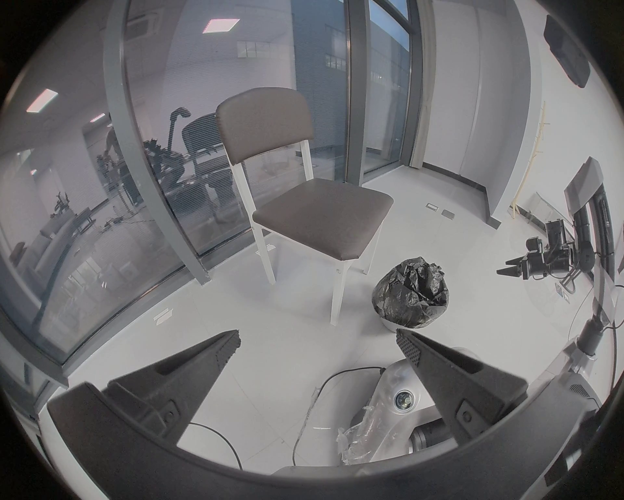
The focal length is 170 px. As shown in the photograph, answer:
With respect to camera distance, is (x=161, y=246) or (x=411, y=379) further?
(x=161, y=246)

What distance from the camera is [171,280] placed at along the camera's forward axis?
0.775 metres

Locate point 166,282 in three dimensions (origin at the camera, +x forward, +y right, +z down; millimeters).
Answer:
(761, -820, 177)

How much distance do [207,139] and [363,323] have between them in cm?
113.5

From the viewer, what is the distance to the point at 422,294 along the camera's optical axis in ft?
1.776

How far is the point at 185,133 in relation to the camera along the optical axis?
565 millimetres

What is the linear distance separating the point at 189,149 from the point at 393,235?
128.8 centimetres

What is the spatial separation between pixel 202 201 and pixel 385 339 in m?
1.112

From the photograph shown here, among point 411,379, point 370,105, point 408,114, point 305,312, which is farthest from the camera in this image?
point 408,114

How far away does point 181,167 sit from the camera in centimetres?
63.2

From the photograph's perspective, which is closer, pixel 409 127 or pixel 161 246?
pixel 161 246

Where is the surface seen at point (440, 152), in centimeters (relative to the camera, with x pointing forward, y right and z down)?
(193.8, 197.5, -149.9)

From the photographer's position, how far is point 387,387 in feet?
1.049

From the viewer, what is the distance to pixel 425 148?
2050 millimetres

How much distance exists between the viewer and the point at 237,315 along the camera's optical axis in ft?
2.357

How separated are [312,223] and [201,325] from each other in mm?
711

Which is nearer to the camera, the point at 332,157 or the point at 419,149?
the point at 332,157

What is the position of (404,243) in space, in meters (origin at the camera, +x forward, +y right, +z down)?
(1.028, 0.613, -0.055)

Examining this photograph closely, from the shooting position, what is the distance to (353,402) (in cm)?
46.1

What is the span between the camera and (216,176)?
0.781 m

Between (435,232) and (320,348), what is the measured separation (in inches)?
45.66

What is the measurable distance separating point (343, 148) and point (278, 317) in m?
1.417

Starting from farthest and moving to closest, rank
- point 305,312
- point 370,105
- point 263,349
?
point 370,105, point 305,312, point 263,349
